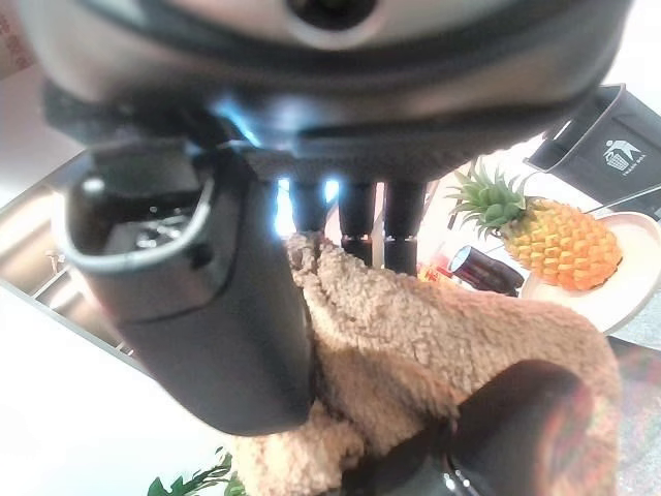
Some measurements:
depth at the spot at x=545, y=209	36.3 centimeters
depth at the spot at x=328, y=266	10.0 centimeters
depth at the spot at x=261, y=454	8.0 centimeters
